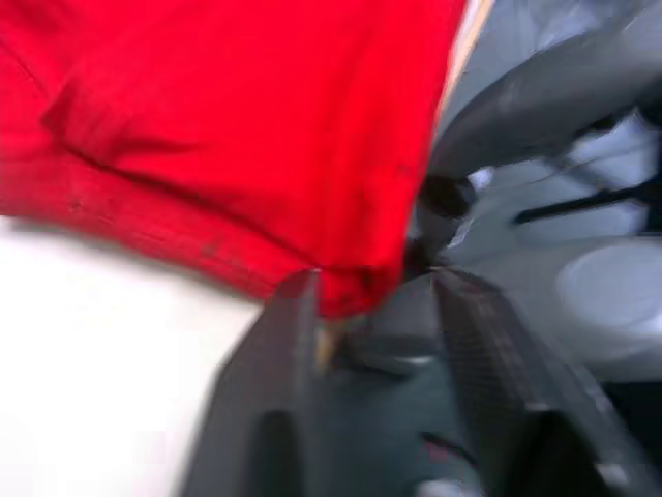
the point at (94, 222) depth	0.101 m.
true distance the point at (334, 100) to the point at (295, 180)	0.032 m.
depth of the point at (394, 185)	0.106 m.
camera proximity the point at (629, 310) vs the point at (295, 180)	The point at (295, 180).
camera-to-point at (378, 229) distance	0.103 m.
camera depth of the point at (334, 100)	0.123 m.
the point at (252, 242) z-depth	0.105 m.
